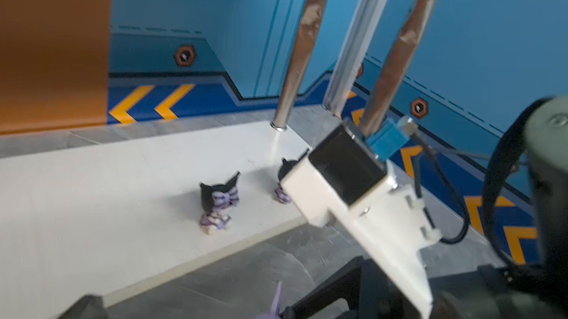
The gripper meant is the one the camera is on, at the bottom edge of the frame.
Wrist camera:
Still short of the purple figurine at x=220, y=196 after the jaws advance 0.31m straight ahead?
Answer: nope
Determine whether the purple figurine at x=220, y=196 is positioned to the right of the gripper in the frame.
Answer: nope
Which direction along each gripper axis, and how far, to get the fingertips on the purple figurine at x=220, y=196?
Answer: 0.044m left, 0.132m down, 0.215m forward
